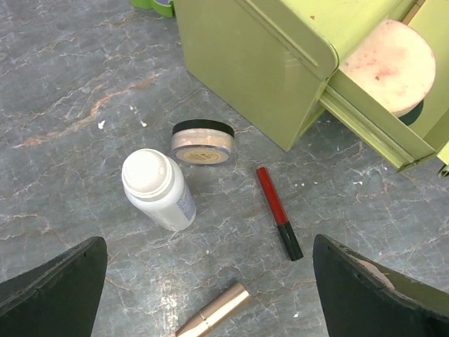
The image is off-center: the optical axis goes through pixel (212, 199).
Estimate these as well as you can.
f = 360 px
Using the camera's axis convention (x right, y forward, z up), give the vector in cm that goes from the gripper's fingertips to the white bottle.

[-3.5, 8.6, 2.4]

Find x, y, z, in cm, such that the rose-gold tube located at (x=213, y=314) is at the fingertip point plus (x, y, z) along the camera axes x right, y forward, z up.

[0.2, 18.8, -8.9]

